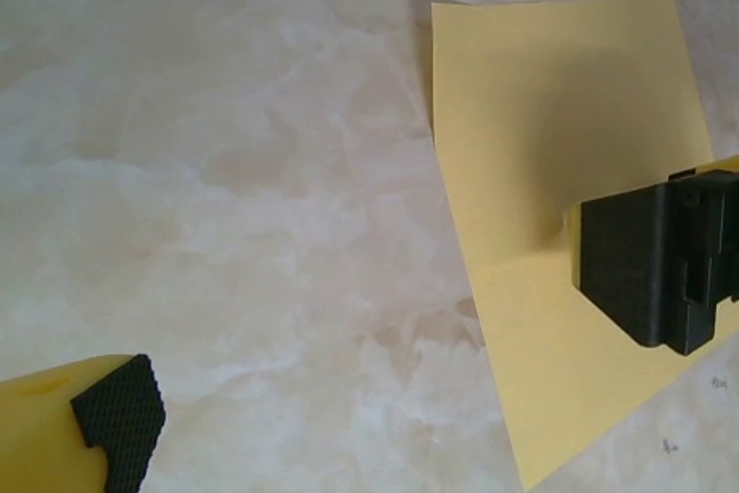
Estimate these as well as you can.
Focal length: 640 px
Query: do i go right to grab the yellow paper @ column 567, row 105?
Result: yes
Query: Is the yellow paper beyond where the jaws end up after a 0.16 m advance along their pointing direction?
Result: yes
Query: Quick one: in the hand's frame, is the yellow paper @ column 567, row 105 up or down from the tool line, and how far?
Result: 0.037 m down
